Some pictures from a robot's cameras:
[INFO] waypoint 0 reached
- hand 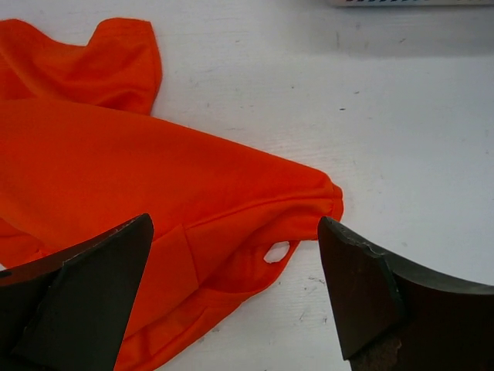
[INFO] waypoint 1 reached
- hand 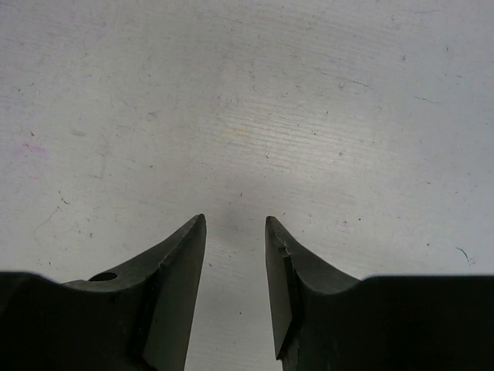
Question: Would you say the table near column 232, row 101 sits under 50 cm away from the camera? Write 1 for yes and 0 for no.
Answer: 1

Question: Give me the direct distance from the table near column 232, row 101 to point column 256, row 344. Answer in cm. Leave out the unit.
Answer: 18.6

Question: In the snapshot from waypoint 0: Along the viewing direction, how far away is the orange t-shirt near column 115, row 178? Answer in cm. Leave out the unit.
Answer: 25.1

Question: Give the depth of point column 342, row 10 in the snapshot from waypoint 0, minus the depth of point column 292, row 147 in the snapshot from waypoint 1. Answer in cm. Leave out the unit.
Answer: 7.1

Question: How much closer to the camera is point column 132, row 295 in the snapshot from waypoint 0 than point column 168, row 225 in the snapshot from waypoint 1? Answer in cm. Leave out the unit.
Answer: 10.3

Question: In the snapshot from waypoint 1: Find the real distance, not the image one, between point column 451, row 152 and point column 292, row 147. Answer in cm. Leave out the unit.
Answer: 11.4

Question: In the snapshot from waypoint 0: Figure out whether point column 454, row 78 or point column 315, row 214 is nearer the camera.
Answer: point column 315, row 214

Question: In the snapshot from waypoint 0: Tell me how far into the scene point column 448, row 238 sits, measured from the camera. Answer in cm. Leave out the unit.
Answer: 28.3

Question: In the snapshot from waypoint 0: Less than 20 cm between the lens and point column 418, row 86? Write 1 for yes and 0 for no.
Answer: 0

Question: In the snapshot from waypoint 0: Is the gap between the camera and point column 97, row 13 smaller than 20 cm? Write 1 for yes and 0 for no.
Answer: 0

